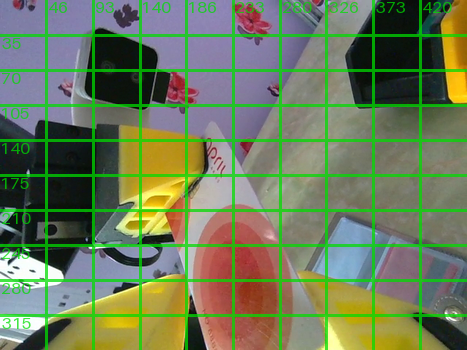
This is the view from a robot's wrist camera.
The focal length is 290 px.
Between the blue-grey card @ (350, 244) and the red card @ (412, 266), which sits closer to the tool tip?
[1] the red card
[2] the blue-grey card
1
